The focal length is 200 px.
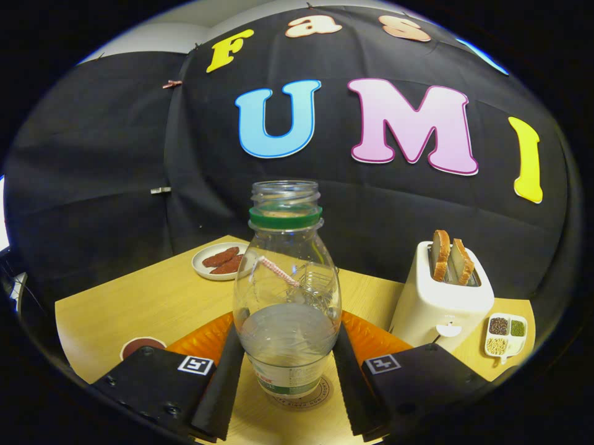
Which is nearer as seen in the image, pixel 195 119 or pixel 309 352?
pixel 309 352

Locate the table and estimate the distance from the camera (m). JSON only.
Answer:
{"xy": [138, 303], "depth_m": 0.334}

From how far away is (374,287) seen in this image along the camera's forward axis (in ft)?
1.445

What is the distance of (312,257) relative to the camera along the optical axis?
0.092m

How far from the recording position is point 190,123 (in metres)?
0.758

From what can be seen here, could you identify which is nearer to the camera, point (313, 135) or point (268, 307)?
point (268, 307)

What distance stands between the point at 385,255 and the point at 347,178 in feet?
0.861

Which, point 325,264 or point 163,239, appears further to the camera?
point 163,239

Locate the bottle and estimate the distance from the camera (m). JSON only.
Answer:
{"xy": [286, 296], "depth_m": 0.086}

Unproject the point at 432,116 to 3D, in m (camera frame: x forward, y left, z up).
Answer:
(0.350, -0.340, 0.309)

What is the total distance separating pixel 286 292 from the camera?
0.283 ft

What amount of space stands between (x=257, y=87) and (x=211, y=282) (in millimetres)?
738

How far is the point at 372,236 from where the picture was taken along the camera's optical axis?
0.523 metres

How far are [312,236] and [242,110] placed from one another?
28.68 inches

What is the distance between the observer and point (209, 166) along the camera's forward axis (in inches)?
30.23

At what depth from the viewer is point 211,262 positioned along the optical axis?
0.532m

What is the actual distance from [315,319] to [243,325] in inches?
1.50

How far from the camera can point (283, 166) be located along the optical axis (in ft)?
1.968

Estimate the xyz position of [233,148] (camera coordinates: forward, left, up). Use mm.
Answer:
(676, 231, 318)
